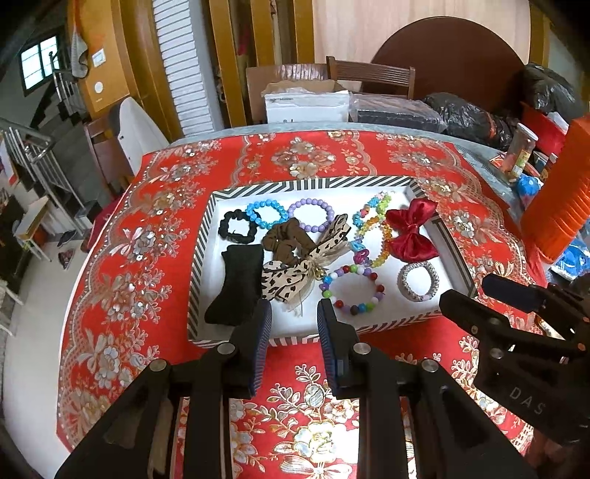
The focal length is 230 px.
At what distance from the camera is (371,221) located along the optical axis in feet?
1.042

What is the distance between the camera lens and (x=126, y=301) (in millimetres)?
259

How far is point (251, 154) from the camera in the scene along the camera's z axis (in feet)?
1.518

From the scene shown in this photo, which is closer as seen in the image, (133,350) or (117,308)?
(133,350)

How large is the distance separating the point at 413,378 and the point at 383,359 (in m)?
0.013

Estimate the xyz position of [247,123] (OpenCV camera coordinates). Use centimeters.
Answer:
(-23.9, -62.2, 100.4)

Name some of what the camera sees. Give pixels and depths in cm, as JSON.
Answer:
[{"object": "cardboard box", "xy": [306, 107], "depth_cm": 58.9}, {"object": "leopard-print bow", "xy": [295, 271], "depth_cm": 24.7}, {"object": "black scrunchie", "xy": [236, 230], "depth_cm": 32.3}, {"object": "chair", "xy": [372, 76], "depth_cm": 69.3}, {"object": "red bow", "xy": [411, 234], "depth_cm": 27.9}, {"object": "brown scrunchie", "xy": [286, 240], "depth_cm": 27.6}]

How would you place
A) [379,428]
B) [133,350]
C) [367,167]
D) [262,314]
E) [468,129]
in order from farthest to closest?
[468,129], [367,167], [133,350], [262,314], [379,428]

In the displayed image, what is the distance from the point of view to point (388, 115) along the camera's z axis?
0.563m

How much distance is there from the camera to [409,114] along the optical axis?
1.830ft

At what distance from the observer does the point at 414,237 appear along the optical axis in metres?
0.277

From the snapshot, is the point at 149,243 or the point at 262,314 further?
the point at 149,243

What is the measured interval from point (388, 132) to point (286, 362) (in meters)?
0.604

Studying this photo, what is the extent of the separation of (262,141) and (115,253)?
401 millimetres

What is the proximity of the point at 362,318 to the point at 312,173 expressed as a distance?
0.278 meters

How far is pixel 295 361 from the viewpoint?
0.705 ft

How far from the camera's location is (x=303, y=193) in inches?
13.66

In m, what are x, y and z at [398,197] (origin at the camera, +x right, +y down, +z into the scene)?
(0.174, -0.085, 0.351)
